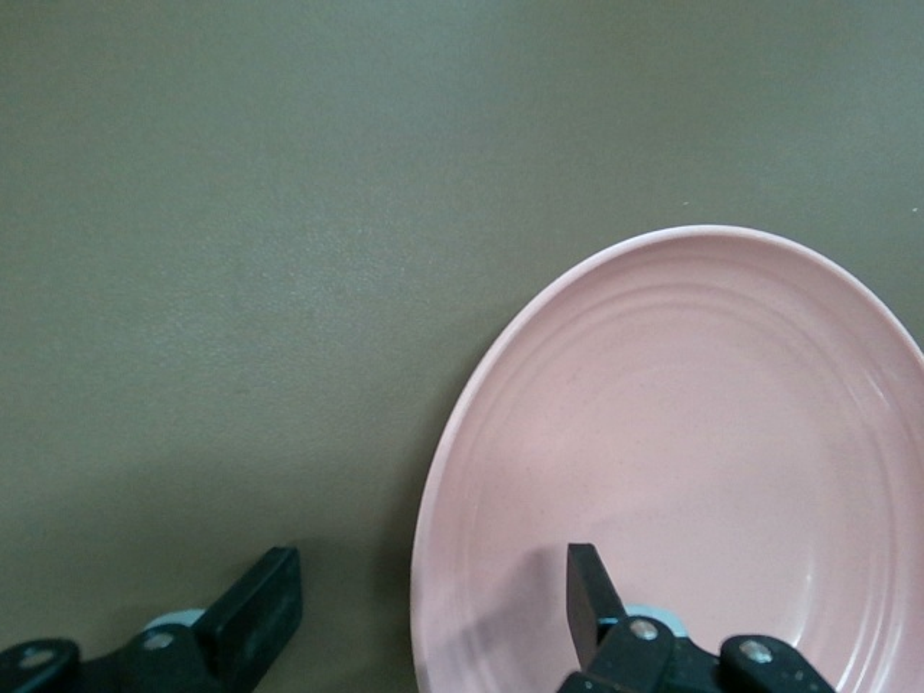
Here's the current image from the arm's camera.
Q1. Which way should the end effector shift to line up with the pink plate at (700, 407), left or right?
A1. right

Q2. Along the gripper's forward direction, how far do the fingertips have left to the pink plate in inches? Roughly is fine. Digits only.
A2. 1

